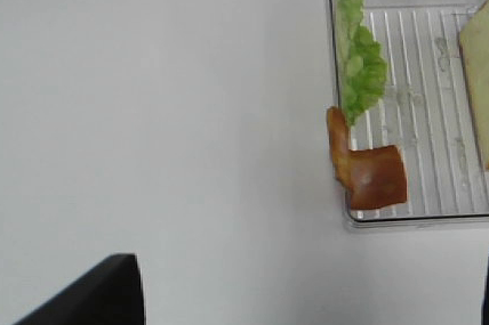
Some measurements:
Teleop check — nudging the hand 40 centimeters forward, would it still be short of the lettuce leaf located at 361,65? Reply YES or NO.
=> NO
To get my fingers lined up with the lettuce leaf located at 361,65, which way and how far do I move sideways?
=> My estimate is 1.3 inches right.
